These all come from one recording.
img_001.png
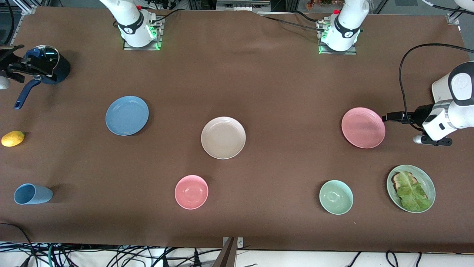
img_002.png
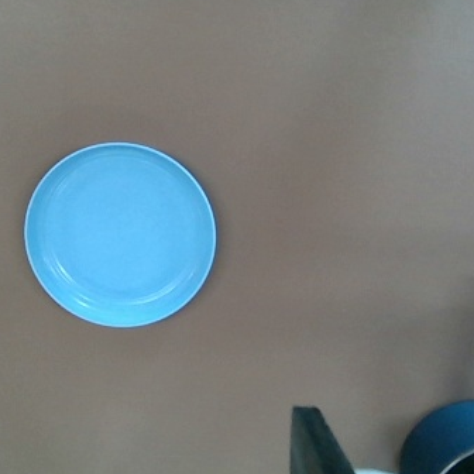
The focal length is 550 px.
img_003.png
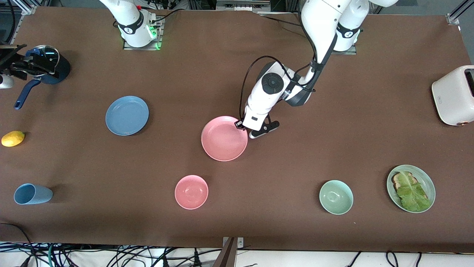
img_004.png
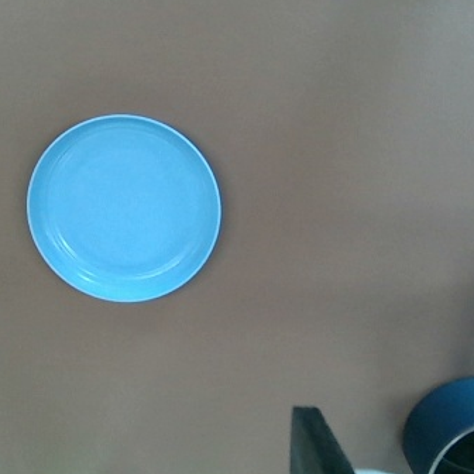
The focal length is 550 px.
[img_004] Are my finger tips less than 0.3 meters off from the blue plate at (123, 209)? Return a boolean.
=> false
